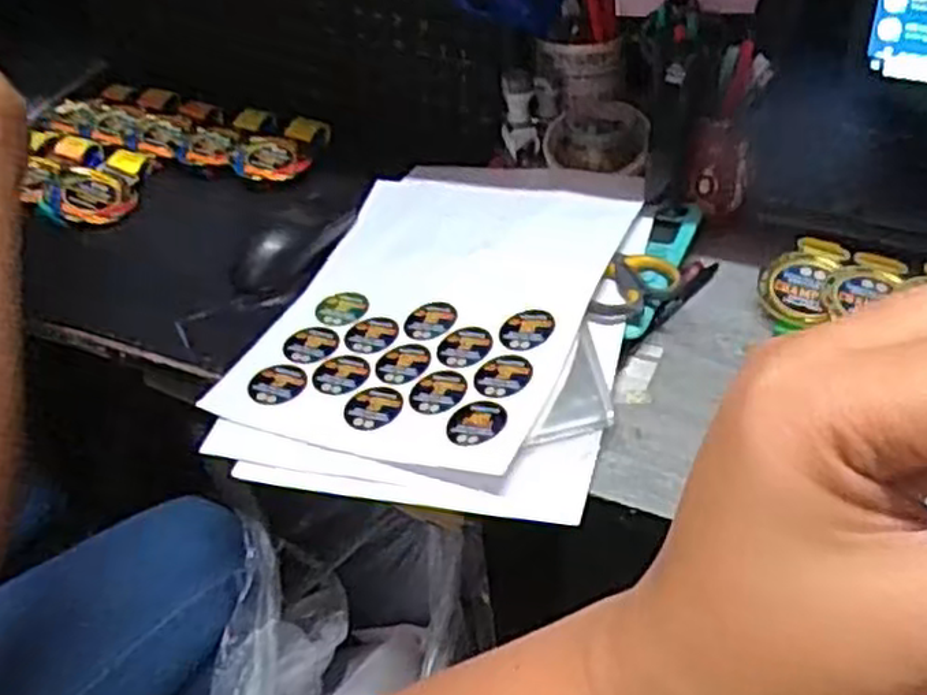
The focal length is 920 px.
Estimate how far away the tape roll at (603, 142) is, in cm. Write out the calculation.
Edges: (543, 138), (649, 137)
Actual span ≈ 8.5 cm
Apparent span = √((649 - 543)² + (138 - 137)²) = 106 px
Depth = focal length × actual span / apparent span = 920 × 8.5 / 106 = 73.8 cm
